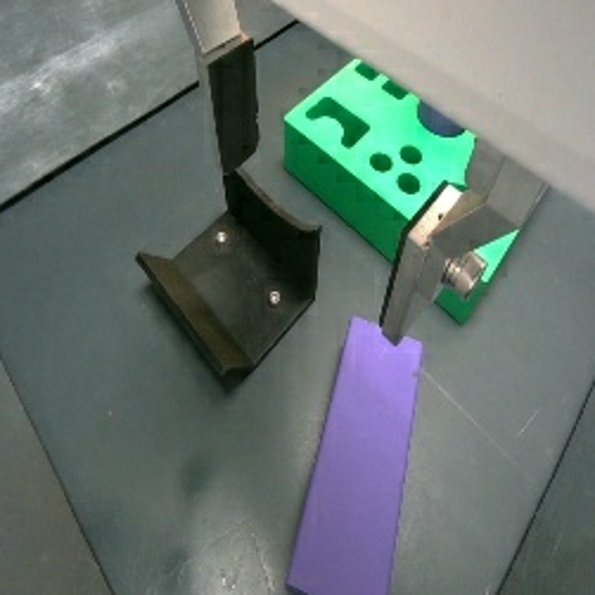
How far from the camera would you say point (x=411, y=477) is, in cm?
27.7 centimetres
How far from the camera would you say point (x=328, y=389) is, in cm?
30.5 centimetres
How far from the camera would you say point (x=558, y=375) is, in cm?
31.5 centimetres
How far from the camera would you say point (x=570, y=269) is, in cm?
36.6 centimetres
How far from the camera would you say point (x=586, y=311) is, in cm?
34.4 centimetres
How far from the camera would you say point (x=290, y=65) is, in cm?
51.2 centimetres
